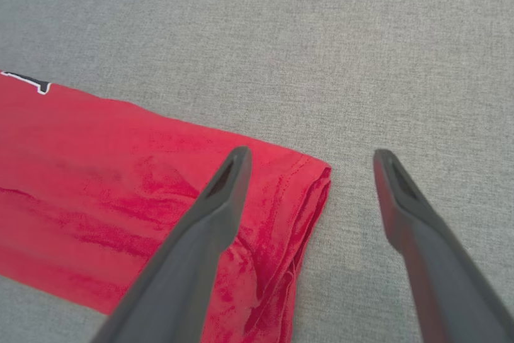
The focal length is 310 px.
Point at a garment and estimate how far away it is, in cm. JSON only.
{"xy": [52, 178], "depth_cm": 20.5}
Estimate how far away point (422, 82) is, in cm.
19.2
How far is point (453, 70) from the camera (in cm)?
19.2
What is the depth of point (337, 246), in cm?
17.2
